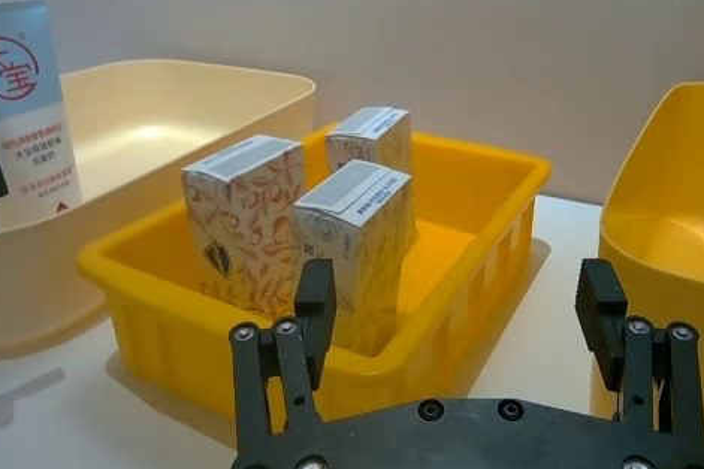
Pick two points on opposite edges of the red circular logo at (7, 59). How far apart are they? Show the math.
Real size ≈ 4.5 cm
Edges: (7, 38), (7, 99)
Size in pixels = 99 − 38 = 61 px
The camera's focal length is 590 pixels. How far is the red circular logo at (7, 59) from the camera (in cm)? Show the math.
Distance = focal length × real size / size in pixels = 590 × 4.5 / 61 = 43.5 cm
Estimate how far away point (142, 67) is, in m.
0.623
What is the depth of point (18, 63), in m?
0.441
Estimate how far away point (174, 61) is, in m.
0.619
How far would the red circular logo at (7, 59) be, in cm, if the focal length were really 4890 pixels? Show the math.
Distance = focal length × real size / size in pixels = 4890 × 4.5 / 61 = 360.7 cm
